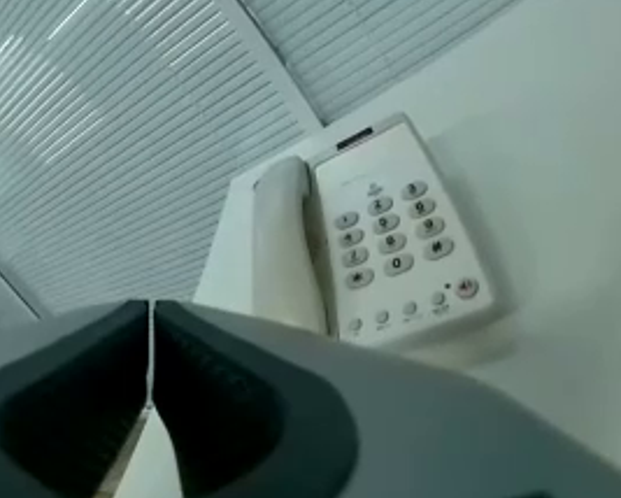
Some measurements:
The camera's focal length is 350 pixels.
Operator: If you stretched a string from the surface at (x=108, y=233) straight to the surface at (x=217, y=131), how long would it be?
Robot: 16.5 inches
Operator: distance the surface at (x=273, y=145) and the surface at (x=284, y=22)
Robot: 9.2 inches
Operator: I want to know how far the surface at (x=33, y=205) is from the camera.
Robot: 29.7 inches
Operator: Give the depth of the surface at (x=284, y=22) relative to the camera.
Robot: 21.1 inches
